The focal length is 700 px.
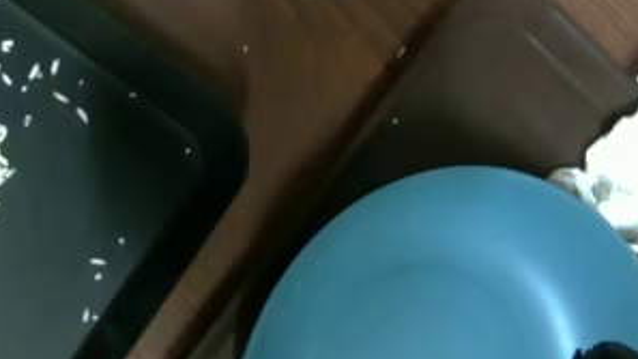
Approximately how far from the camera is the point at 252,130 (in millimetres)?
307

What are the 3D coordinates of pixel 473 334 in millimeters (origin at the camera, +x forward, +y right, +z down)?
(337, 70, 71)

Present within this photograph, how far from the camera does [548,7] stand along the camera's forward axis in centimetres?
36.1

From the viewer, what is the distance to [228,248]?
0.30 metres

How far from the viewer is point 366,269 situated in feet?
1.02

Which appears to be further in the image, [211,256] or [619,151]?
[619,151]

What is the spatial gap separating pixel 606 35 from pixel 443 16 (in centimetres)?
9.9

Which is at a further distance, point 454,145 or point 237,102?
point 454,145

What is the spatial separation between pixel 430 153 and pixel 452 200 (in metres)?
0.03

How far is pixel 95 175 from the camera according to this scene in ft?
0.91

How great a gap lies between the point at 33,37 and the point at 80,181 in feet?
0.20

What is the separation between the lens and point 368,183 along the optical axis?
0.32m

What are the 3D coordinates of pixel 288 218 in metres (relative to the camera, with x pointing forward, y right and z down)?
(0.312, -0.014, 0.017)

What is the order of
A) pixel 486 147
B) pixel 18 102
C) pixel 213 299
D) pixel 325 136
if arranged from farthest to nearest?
pixel 486 147, pixel 325 136, pixel 213 299, pixel 18 102

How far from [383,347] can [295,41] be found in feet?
0.47

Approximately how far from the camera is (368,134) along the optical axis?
0.33 metres

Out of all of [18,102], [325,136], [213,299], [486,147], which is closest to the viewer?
[18,102]

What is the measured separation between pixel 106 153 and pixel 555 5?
0.23 metres

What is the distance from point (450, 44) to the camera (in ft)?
1.12

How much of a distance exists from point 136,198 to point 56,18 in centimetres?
8.1

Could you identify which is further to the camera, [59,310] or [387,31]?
[387,31]

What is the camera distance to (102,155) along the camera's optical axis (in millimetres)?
280

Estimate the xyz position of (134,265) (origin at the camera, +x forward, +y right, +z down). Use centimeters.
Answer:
(28.3, -7.6, 3.5)
